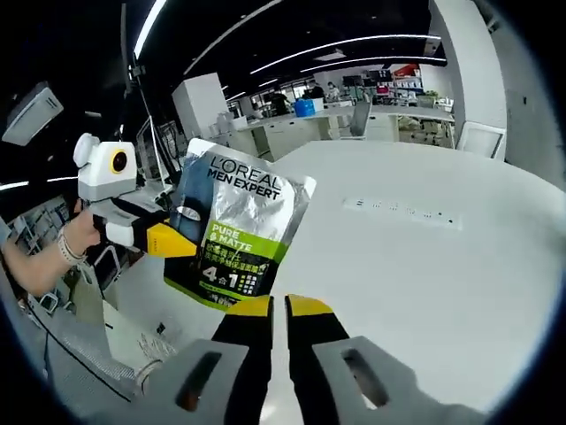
### how far is the silver pouch @ x=237, y=232 from the white tabletop @ x=424, y=257 in real life
Report lengths in cm.
29.6

### Depth comparison between the surface at x=233, y=312 and the white tabletop @ x=424, y=257: which is farther?
white tabletop @ x=424, y=257

### Determine whether the silver pouch @ x=237, y=232 or the surface at x=387, y=136 is closer to the camera.
silver pouch @ x=237, y=232

### Could you tell me how far apart the surface at x=216, y=107 and the surface at x=387, y=136 really are? Report lengths in cm.
383.2

### Is the surface at x=216, y=107 more in the foreground than the surface at x=256, y=275?
No.

### Distance of the surface at x=259, y=199 from the lens? Report lengths in cm.
15.8

### Camera-to-surface at x=439, y=220 range? Report lengths in cm.
28.7

